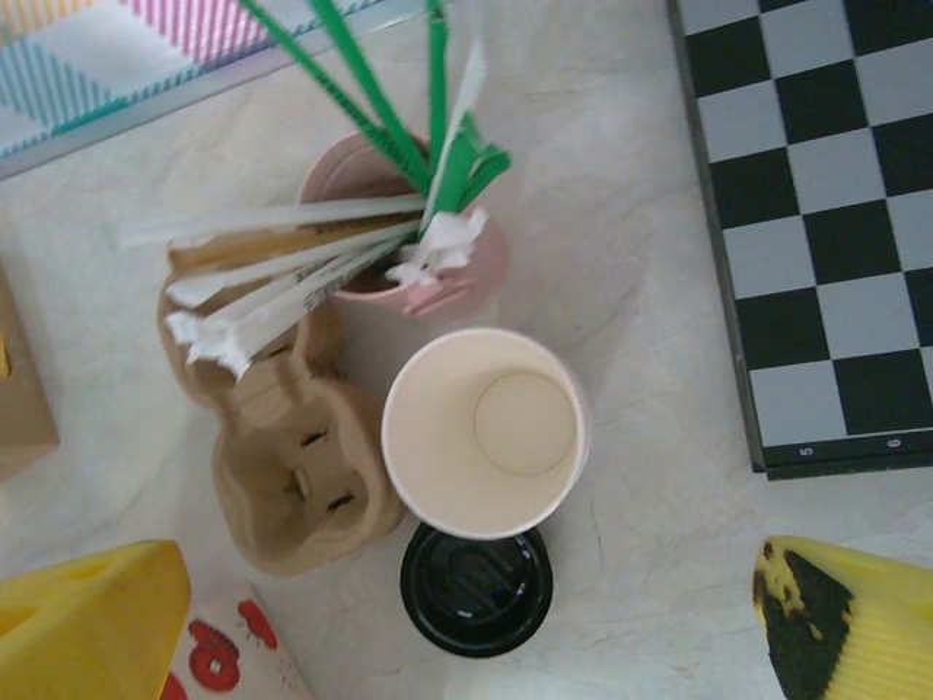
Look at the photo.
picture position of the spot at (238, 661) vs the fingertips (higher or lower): lower
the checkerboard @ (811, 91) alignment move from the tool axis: 19.0 centimetres to the right, then 6.3 centimetres up
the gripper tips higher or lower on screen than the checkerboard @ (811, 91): lower
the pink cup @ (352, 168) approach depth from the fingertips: 27.8 centimetres
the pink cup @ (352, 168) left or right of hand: left
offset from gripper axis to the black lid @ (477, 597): 0.9 centimetres to the right, then 22.0 centimetres down
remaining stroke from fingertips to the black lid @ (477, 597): 18.3 centimetres
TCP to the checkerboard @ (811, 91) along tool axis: 27.6 centimetres
